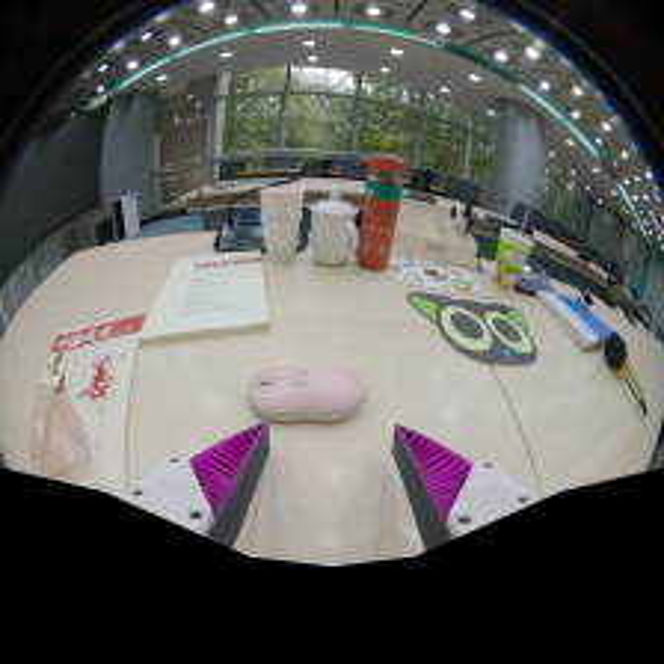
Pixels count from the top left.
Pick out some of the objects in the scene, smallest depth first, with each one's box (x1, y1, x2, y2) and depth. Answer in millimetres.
- cat face mouse pad: [246, 362, 368, 421]; 213 mm
- white paper notepad: [139, 252, 270, 344]; 352 mm
- cat face mouse pad: [409, 293, 537, 365]; 352 mm
- red bottle: [359, 154, 406, 270]; 366 mm
- white ceramic mug: [311, 190, 359, 264]; 417 mm
- white paper cup: [261, 210, 302, 264]; 427 mm
- sticker sheet: [391, 255, 489, 299]; 496 mm
- black desk microphone: [213, 166, 308, 255]; 512 mm

